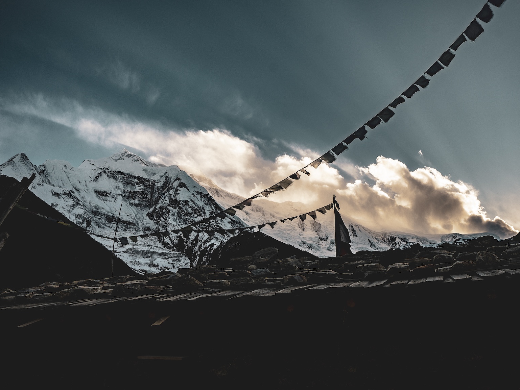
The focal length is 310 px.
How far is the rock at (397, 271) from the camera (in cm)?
366.4
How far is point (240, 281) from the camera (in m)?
4.74
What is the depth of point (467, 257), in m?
4.28
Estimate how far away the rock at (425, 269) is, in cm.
353.9
